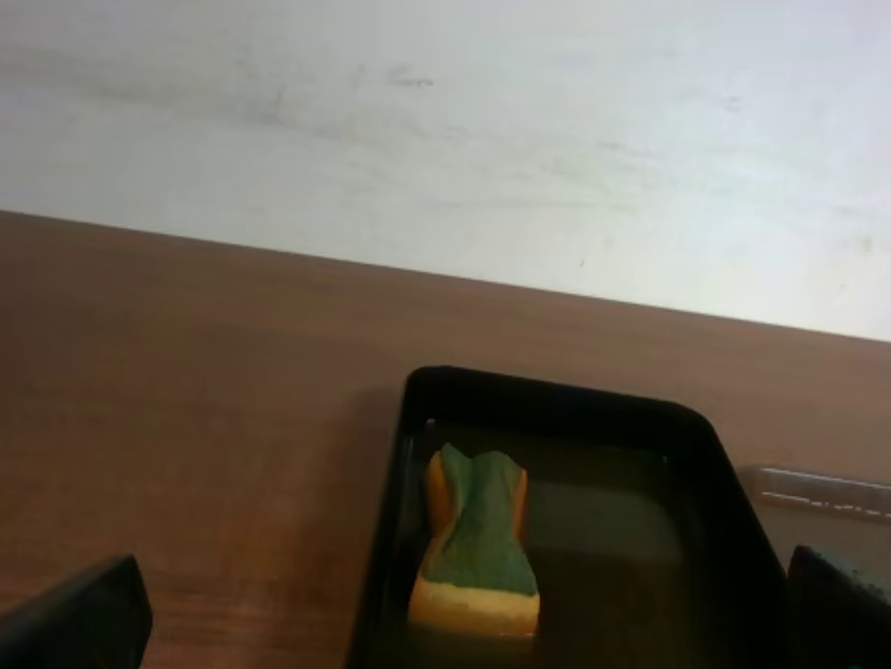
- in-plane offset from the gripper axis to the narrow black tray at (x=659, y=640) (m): 0.087 to the right; 0.174 down
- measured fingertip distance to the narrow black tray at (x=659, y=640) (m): 0.238
